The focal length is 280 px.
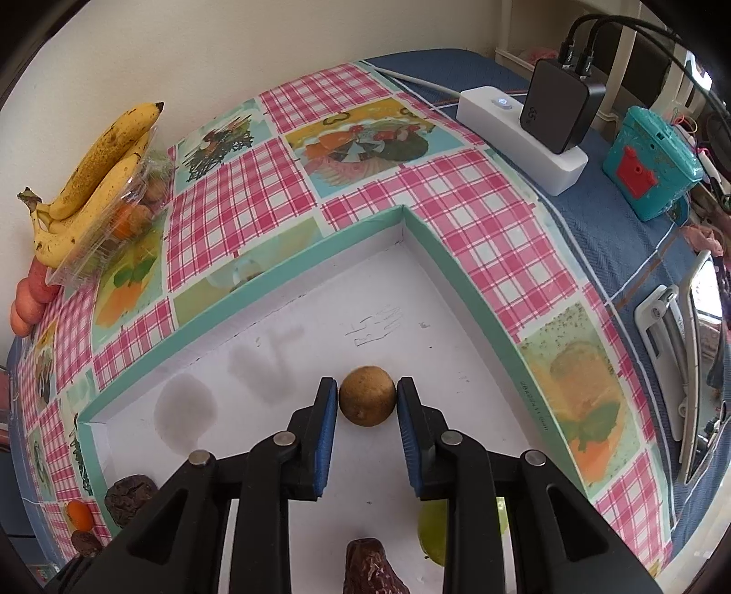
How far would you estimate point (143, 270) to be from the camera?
0.579 feet

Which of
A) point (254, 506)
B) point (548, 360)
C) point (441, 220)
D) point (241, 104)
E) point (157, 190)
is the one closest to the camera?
point (254, 506)

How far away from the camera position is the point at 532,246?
144mm

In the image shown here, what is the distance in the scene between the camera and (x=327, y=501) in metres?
0.116

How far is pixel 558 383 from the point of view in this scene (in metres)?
0.121

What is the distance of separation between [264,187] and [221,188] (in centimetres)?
5.0

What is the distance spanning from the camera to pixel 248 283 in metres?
0.125

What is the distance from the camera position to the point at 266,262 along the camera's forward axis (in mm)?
158

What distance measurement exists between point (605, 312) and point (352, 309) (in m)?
0.158

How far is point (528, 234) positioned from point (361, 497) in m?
0.174

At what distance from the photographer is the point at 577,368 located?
0.121 meters

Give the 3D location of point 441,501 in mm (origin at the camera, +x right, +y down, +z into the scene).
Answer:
(30, 73, 88)

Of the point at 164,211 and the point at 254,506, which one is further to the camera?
the point at 164,211

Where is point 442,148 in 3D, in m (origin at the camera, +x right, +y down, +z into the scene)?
(0.055, -0.116, 0.167)

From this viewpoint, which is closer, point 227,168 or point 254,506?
point 254,506

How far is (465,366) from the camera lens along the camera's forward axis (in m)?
0.128

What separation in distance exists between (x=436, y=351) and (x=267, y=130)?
0.822ft

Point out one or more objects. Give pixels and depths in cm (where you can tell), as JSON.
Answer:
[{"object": "round tan-brown fruit", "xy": [367, 395], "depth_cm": 10.7}, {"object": "tray floor", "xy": [457, 347], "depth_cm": 13.1}, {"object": "clear plastic box", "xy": [114, 229]}, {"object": "pink checked tablecloth", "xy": [229, 215], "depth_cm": 17.4}]
